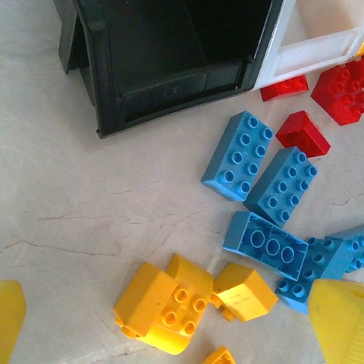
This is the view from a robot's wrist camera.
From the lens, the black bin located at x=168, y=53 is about 22.6 cm away.
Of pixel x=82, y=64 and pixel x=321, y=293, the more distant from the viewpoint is pixel x=82, y=64.
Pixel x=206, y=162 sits 23.6 cm from the camera.
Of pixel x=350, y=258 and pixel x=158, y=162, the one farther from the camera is pixel x=350, y=258.
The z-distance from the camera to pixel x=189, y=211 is 22.7 cm.
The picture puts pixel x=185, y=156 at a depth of 22.8 cm.
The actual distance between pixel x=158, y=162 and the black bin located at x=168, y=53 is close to 8.4 cm.
